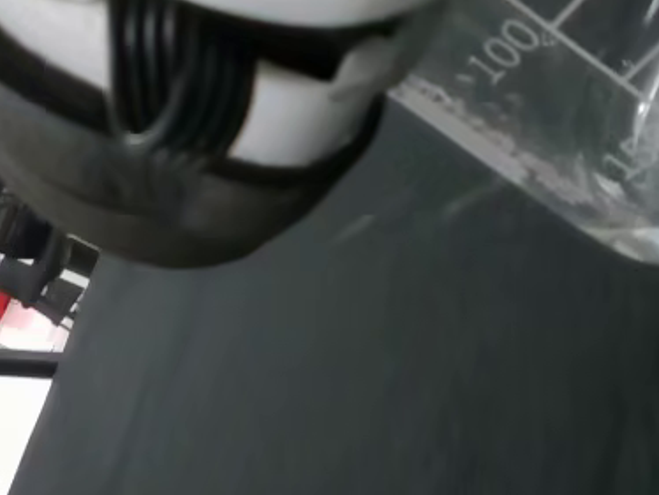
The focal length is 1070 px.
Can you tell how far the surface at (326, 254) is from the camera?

Roughly 28.9 cm

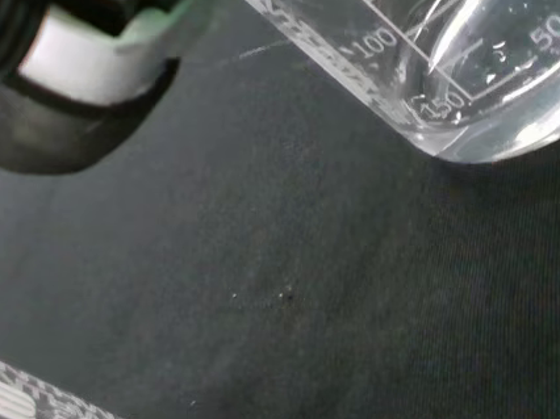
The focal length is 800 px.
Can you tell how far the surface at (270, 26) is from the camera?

Roughly 29.3 cm

